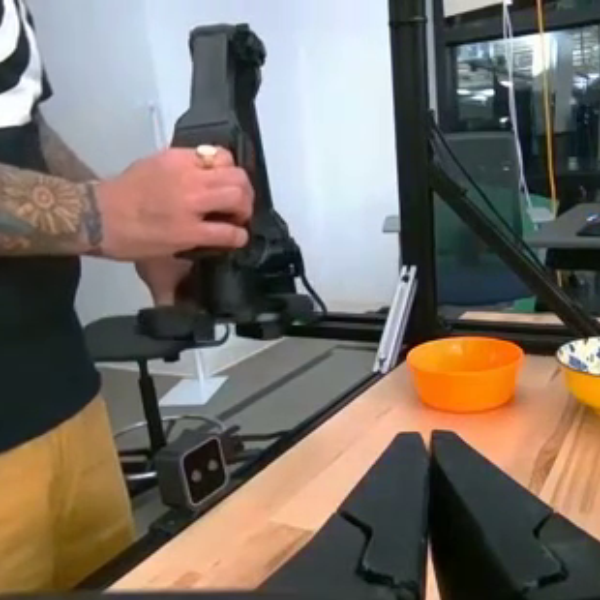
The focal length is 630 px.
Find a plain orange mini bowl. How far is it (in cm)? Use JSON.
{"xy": [469, 376], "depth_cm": 60.7}
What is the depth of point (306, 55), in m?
3.05
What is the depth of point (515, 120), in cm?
341.5
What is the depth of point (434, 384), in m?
0.63
